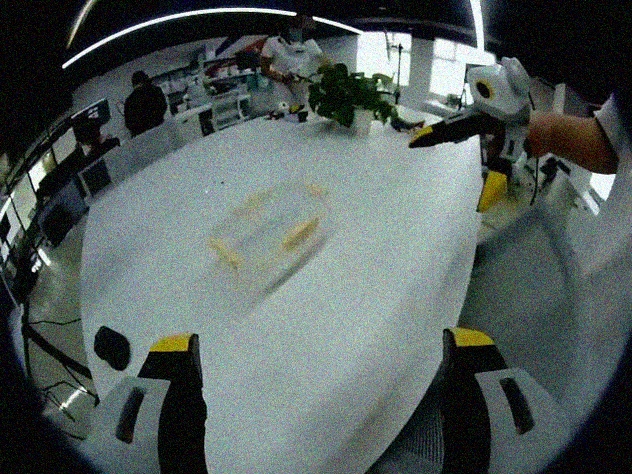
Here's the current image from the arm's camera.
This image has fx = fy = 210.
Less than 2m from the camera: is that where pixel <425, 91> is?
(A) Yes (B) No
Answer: (B) No
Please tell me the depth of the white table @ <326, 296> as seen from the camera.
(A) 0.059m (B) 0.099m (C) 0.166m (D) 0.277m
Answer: (D) 0.277m
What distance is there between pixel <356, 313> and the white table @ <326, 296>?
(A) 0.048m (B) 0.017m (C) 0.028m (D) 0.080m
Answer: (A) 0.048m
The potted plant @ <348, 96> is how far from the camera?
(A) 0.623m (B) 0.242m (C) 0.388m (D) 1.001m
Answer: (A) 0.623m
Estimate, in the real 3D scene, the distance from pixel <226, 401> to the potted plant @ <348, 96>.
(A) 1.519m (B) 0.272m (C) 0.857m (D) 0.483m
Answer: (C) 0.857m
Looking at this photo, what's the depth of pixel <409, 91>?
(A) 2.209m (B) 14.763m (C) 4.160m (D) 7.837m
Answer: (C) 4.160m
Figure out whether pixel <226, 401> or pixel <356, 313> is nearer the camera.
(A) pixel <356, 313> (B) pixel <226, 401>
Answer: (B) pixel <226, 401>
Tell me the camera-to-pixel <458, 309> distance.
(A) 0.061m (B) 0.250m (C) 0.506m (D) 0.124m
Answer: (B) 0.250m
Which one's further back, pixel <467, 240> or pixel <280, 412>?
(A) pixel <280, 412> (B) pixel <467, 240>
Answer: (B) pixel <467, 240>
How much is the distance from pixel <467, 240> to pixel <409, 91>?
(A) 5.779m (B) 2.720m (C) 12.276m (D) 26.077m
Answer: (A) 5.779m
